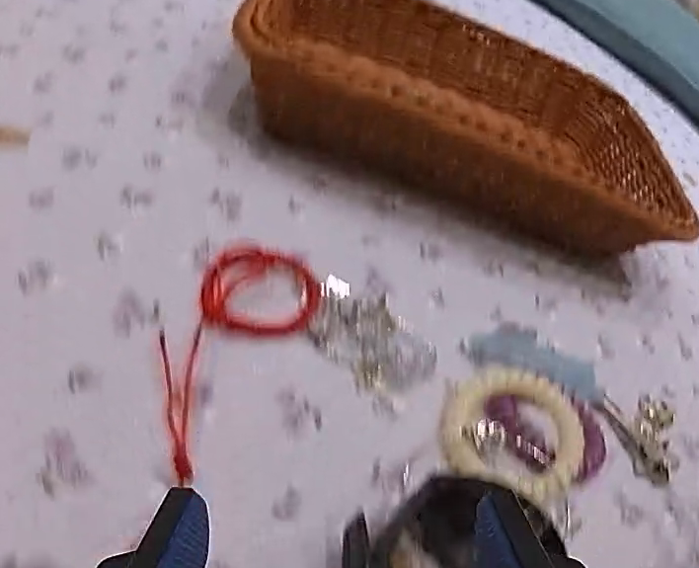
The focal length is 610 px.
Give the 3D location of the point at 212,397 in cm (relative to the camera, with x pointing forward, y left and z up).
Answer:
(18.6, 4.3, -3.5)

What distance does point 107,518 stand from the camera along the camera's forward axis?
0.143 meters

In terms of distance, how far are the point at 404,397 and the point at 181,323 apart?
0.084 metres

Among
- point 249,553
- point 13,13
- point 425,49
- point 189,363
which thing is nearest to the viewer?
point 249,553

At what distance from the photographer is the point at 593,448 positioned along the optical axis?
22.9 centimetres

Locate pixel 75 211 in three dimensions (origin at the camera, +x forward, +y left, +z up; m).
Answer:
(0.214, 0.103, 0.029)

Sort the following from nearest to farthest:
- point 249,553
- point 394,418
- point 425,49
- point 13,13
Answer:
point 249,553 → point 394,418 → point 13,13 → point 425,49

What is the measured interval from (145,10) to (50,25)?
0.077 meters

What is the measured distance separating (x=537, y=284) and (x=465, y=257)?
0.044 m

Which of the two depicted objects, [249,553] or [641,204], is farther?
[641,204]

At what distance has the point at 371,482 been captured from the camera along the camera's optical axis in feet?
0.618

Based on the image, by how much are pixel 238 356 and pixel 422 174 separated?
0.547 ft

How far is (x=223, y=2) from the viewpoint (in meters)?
0.421

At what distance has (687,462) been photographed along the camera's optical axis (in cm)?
25.9

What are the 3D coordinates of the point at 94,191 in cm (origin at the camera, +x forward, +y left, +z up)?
(22.7, 10.1, 3.9)

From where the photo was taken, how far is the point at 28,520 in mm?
133

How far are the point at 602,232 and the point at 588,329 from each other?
0.204 feet

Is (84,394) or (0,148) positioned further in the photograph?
(0,148)

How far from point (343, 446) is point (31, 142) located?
180 mm

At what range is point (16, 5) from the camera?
31.2 cm

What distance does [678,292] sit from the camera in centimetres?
38.1

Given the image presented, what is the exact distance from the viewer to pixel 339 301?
24.0cm

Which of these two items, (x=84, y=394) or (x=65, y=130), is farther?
(x=65, y=130)
